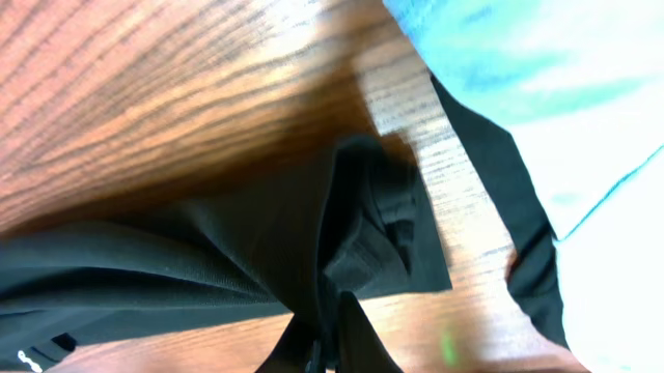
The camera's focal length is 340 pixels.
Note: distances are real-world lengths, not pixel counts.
| pixel [215, 108] to pixel [471, 302] straight line | 216 millimetres |
| measured depth of pixel [471, 302] | 244 millimetres |
| depth to pixel [510, 316] | 251 millimetres |
| closest to lens, pixel [232, 308] or pixel [309, 217] | pixel [309, 217] |
